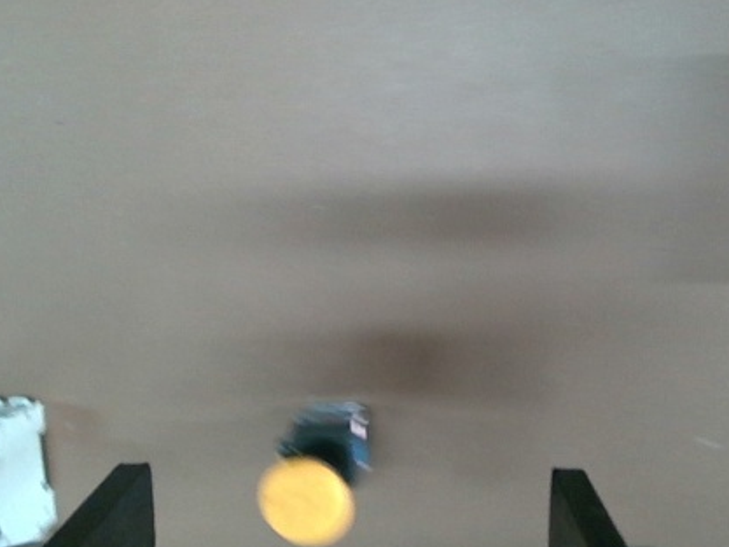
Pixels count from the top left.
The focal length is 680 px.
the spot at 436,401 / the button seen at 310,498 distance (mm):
96
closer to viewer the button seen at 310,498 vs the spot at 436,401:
button seen at 310,498
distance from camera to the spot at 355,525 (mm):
385
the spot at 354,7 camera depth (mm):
326
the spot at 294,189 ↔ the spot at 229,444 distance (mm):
148
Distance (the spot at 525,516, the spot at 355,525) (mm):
94
